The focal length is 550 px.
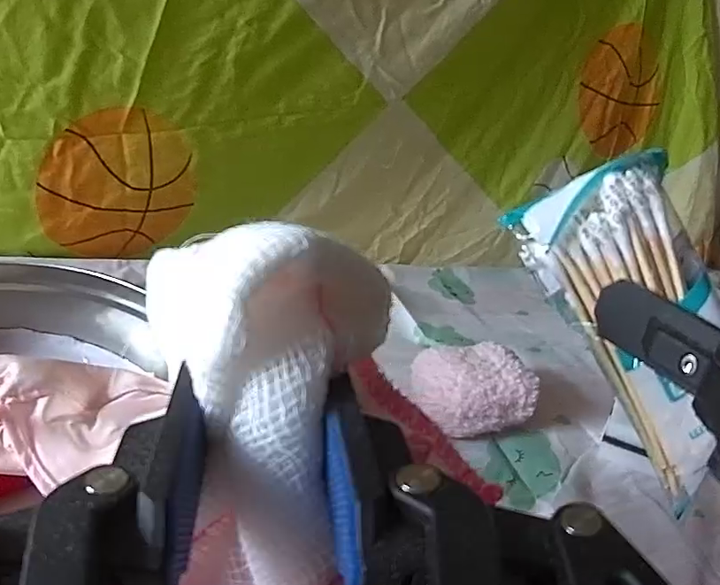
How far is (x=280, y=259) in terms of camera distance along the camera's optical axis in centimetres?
10.2

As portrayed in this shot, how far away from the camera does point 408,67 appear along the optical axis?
0.464 meters

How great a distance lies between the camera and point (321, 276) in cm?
10.9

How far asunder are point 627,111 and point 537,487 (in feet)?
1.600

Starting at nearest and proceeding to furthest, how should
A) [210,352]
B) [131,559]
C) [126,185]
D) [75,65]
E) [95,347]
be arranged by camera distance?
[131,559] → [210,352] → [95,347] → [75,65] → [126,185]

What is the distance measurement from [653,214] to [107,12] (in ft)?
1.356

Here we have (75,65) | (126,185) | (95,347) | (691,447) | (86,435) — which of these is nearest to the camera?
(691,447)

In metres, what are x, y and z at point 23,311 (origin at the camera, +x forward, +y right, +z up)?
(0.296, -0.212, -0.017)

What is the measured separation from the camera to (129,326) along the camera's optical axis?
288 millimetres

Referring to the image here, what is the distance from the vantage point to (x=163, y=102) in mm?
407

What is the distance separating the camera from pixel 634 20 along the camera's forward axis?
1.709 feet

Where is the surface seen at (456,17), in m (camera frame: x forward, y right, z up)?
(0.454, 0.100, 0.252)

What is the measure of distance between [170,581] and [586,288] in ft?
0.453

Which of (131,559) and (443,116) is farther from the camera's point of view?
(443,116)

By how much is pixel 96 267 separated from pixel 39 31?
0.220 meters

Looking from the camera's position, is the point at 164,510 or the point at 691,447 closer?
the point at 164,510

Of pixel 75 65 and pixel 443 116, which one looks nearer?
pixel 75 65

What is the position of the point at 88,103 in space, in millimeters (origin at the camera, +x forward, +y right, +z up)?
(387, -222, 156)

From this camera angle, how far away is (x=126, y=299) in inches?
11.04

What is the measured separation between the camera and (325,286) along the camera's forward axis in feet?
0.363

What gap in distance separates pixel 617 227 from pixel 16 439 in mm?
222

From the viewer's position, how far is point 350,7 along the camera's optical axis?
1.385 feet

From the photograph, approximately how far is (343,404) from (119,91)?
1.292 feet
